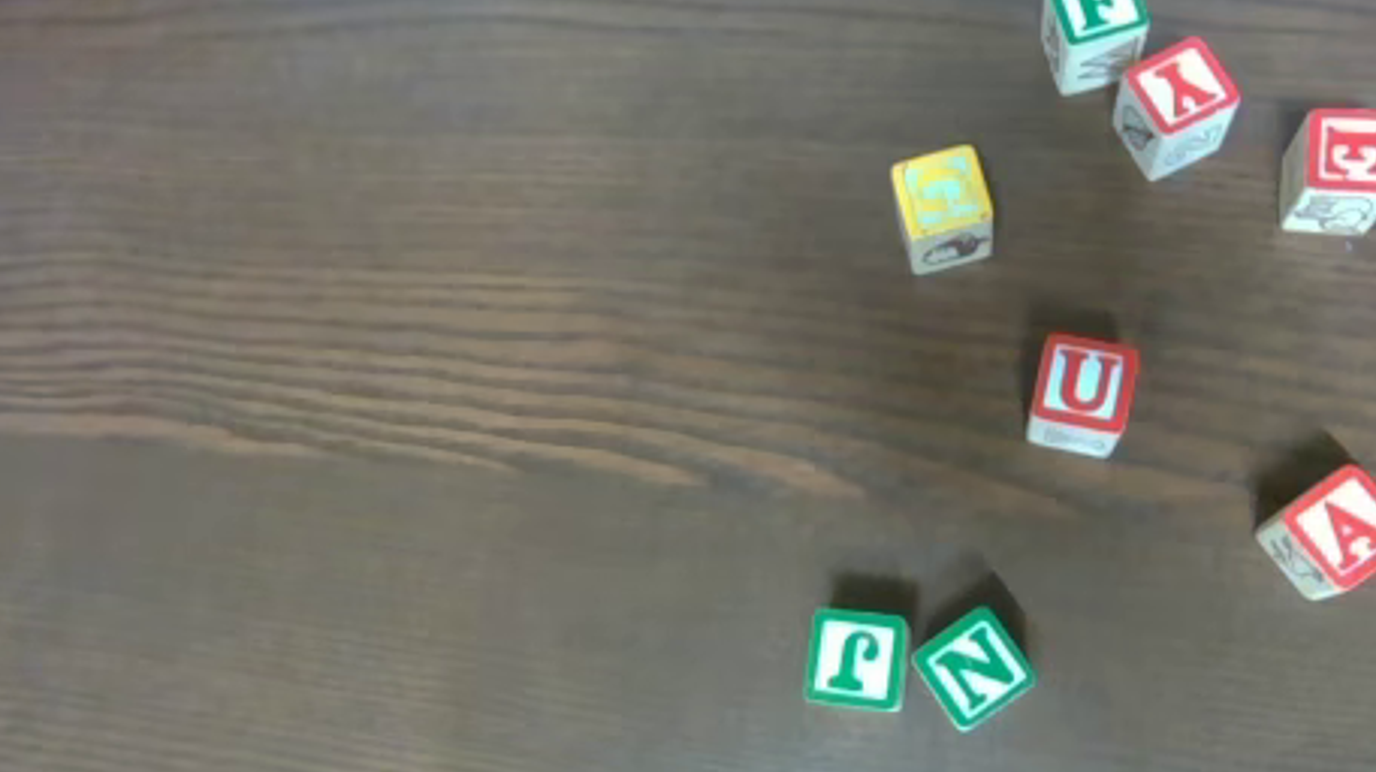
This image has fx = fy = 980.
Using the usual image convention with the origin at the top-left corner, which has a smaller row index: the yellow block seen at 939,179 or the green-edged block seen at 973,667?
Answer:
the yellow block
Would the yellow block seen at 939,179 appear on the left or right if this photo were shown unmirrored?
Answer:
right
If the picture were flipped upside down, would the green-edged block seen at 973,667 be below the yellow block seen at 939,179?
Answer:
no
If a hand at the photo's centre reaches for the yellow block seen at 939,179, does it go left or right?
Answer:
right
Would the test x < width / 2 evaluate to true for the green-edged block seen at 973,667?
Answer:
no
